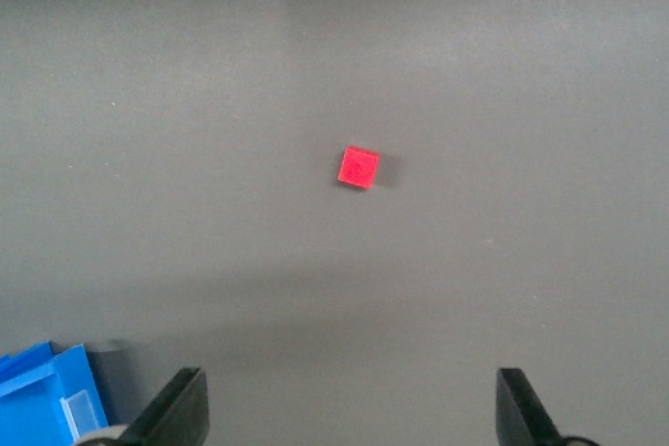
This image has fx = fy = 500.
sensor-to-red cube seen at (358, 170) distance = 55.1 cm
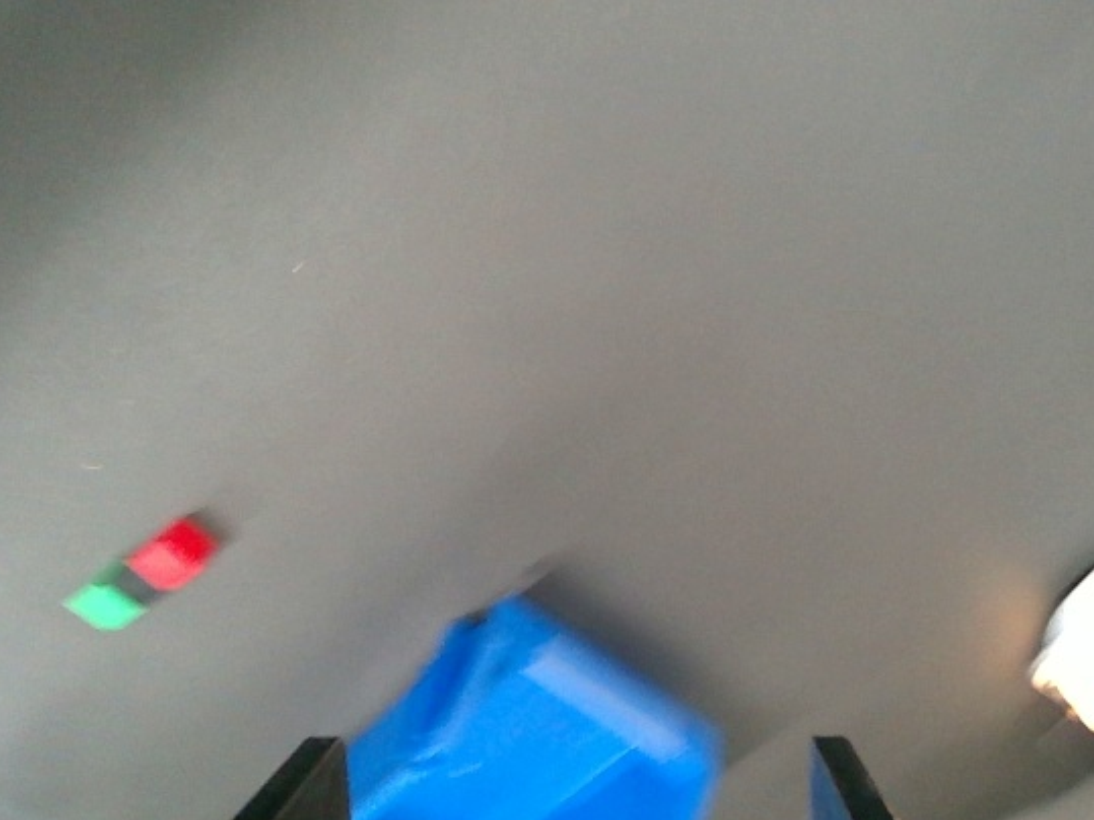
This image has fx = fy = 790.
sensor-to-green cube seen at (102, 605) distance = 61.7 cm
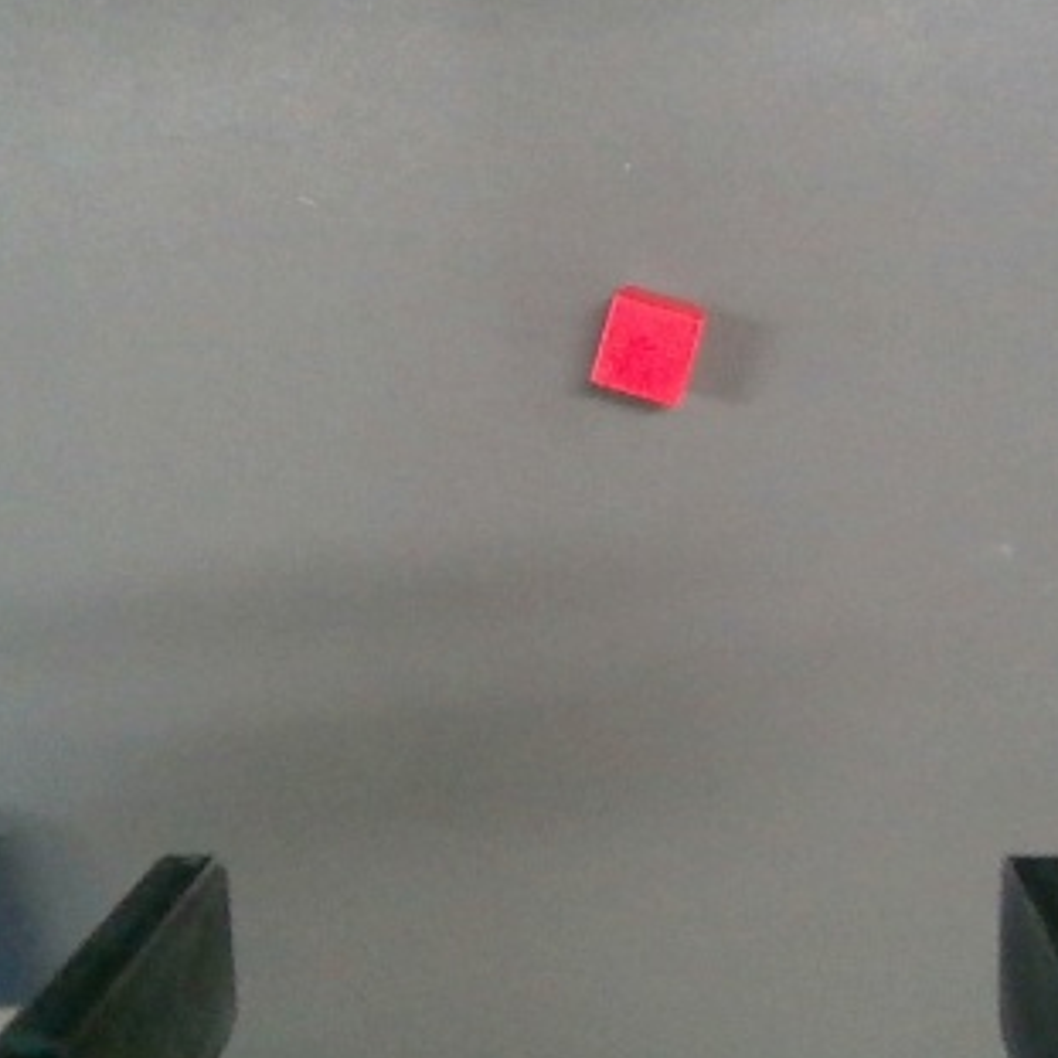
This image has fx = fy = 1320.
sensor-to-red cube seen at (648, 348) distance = 52.8 cm
